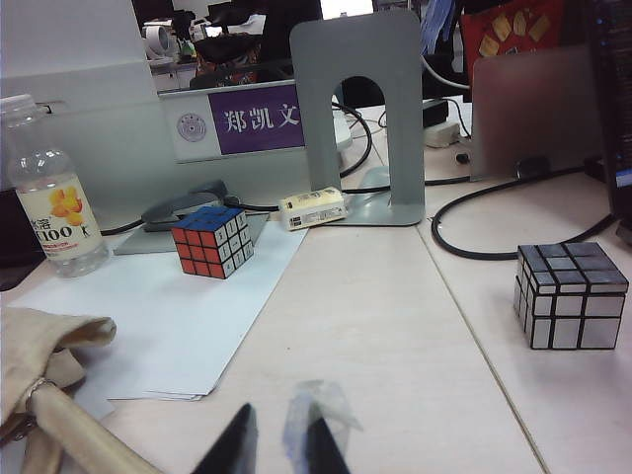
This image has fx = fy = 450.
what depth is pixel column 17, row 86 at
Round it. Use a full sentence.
From the viewpoint of this photo, pixel column 17, row 86 is 72cm away.

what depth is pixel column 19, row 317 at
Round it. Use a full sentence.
From the viewpoint of this photo, pixel column 19, row 317 is 38cm away.

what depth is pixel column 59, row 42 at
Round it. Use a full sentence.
From the viewpoint of this photo, pixel column 59, row 42 is 68cm away.

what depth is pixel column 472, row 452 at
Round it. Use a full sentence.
From the viewpoint of this photo, pixel column 472, row 452 is 26cm away.

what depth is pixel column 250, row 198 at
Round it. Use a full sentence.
From the viewpoint of this photo, pixel column 250, row 198 is 63cm away.

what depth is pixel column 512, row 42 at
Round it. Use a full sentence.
From the viewpoint of this photo, pixel column 512, row 42 is 63cm away.

